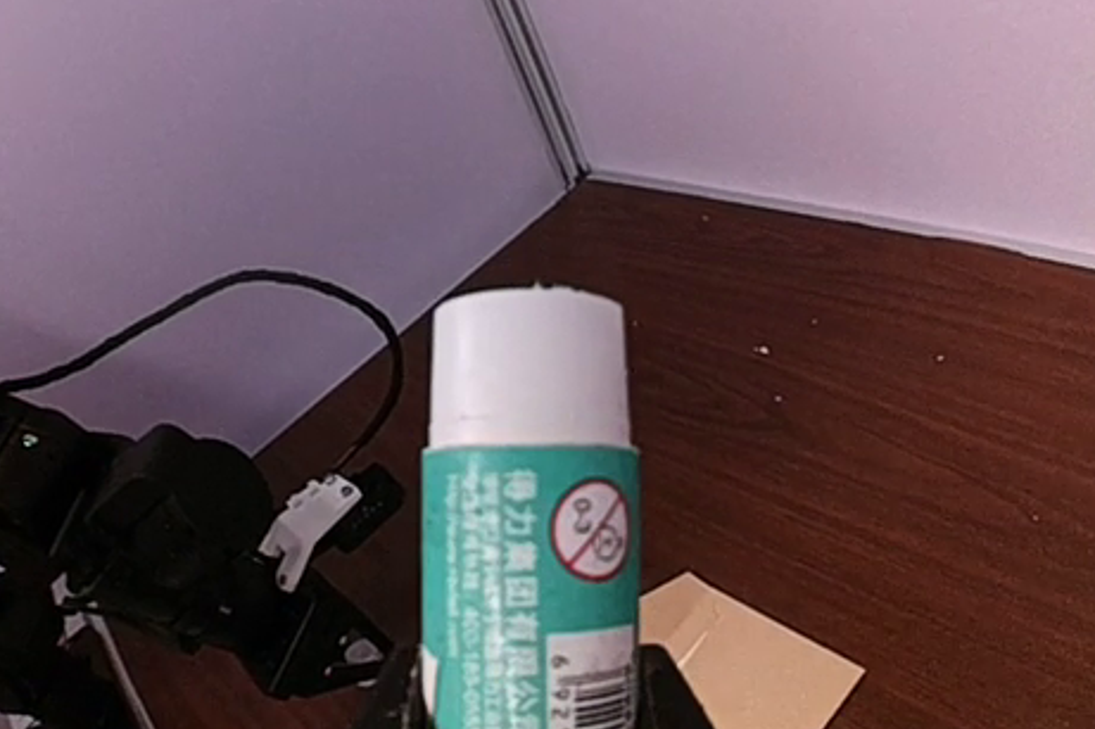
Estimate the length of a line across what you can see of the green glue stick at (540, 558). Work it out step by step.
Real size ≈ 2.2 cm
Edges: (421, 558), (640, 558)
Apparent size = 640 - 421 = 219 px
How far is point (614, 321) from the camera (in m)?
0.086
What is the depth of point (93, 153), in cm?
64.4
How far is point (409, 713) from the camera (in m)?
0.074
